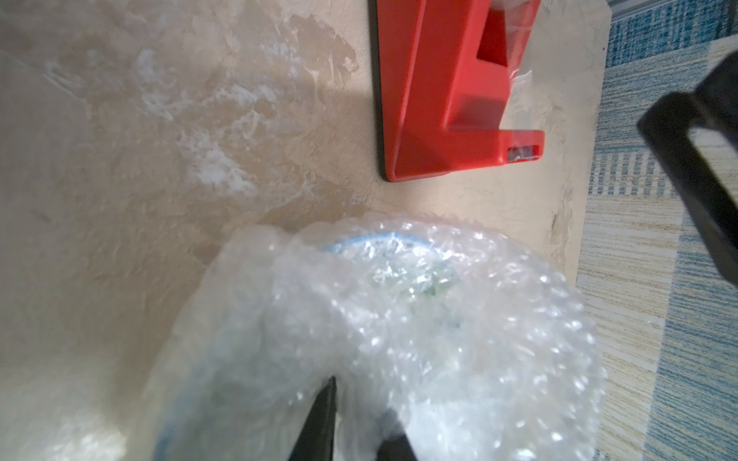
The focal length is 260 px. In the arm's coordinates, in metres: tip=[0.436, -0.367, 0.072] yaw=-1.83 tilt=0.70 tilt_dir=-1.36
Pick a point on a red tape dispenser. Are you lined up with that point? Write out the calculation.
Red tape dispenser: at (449, 48)
Where the gripper would land if lowered straight down: (302, 315)
Offset right in the image ≈ 0.050 m
Offset up in the image ≈ 0.115 m
Image right, in the arm's axes = (cos(yaw), sin(yaw)) = (cos(-1.83), sin(-1.83)) = (-0.256, -0.967)
Image up, in the arm's axes = (-sin(yaw), cos(yaw)) = (0.967, -0.256)
Move = offset right × image right + offset up × image up = 0.050 × (-0.256, -0.967) + 0.115 × (0.967, -0.256) = (0.098, -0.078) m
Goal = tip + move = (0.436, -0.367) + (0.098, -0.078) = (0.534, -0.445) m
Distance to move = √(0.098² + (-0.078)²) = 0.125 m
Lined up (within 0.02 m)? 0.125 ≥ 0.02, so no
